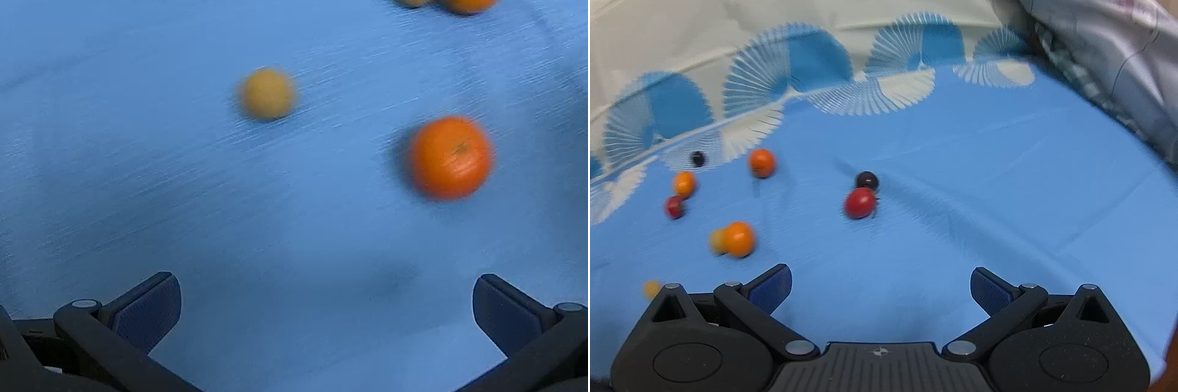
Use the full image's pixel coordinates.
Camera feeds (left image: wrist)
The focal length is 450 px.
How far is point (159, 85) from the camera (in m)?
0.229
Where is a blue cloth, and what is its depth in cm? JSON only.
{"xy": [161, 189], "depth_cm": 21.2}
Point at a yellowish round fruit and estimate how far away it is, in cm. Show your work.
Location: (268, 93)
Edge pixels: (238, 94), (294, 94)
Size in the image = 294 - 238 = 56 px
Physical size: about 2.8 cm
Depth = focal length * physical size / size in the image = 450 * 2.8 / 56 = 22.5 cm
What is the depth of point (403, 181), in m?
0.208
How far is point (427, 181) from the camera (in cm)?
19.7
